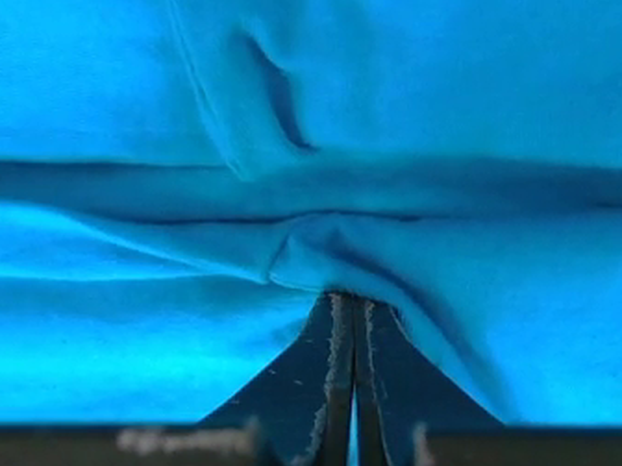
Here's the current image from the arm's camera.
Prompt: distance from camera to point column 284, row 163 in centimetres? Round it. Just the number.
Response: 14

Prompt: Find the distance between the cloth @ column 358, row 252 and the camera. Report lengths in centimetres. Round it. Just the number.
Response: 14

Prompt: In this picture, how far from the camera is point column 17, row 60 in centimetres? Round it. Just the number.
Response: 14

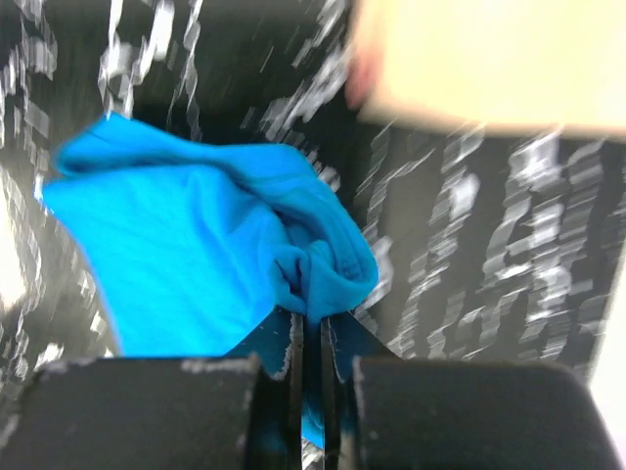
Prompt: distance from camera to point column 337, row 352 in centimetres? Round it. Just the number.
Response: 8

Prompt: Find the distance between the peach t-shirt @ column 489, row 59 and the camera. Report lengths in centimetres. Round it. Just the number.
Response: 24

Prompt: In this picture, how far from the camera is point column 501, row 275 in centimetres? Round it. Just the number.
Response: 31

